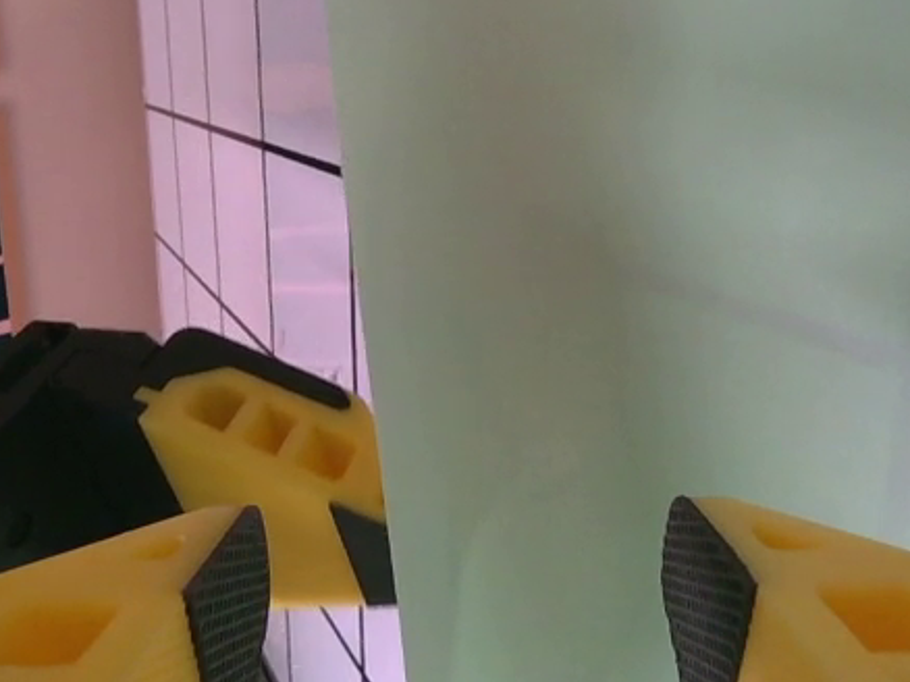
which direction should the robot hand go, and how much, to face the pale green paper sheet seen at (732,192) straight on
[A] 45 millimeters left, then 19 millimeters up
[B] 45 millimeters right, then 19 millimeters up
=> [B] 45 millimeters right, then 19 millimeters up
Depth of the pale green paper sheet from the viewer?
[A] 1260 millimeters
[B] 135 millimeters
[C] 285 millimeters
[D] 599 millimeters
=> [B] 135 millimeters
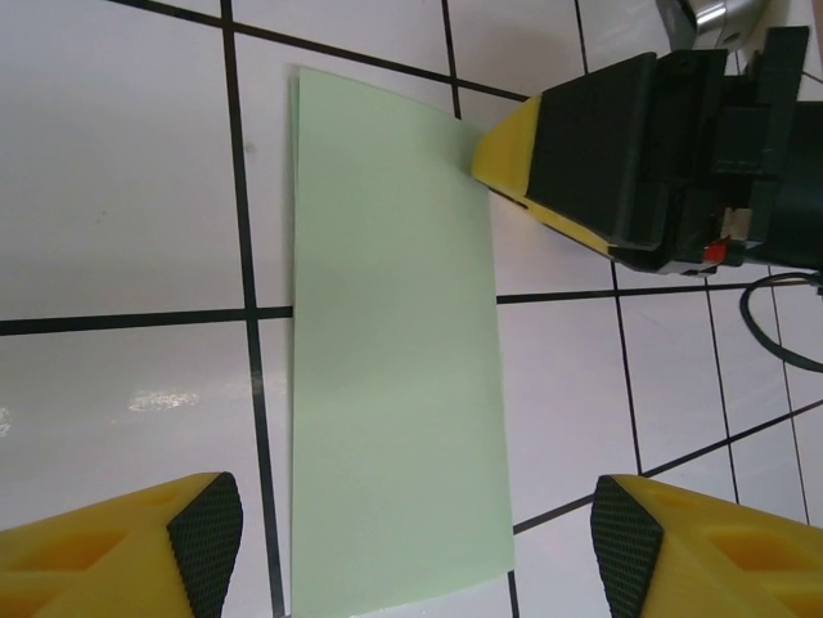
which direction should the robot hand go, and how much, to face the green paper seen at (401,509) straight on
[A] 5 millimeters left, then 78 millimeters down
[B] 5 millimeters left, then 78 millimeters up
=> [A] 5 millimeters left, then 78 millimeters down
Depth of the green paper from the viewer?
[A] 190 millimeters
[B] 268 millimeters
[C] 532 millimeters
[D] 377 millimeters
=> [A] 190 millimeters
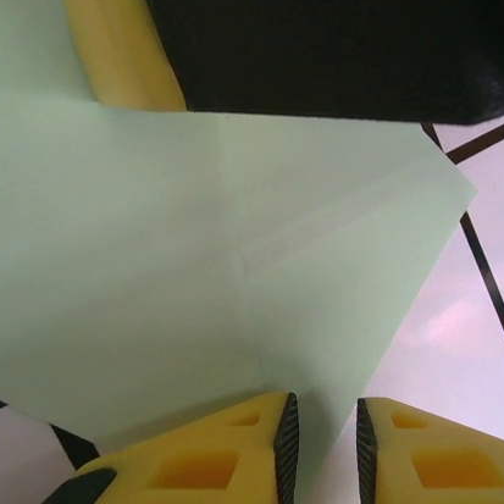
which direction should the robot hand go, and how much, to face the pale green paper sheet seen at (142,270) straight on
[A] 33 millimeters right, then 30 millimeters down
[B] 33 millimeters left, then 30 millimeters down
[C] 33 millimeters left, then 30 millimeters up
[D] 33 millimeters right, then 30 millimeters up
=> [C] 33 millimeters left, then 30 millimeters up
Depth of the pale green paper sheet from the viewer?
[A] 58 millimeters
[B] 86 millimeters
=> [B] 86 millimeters
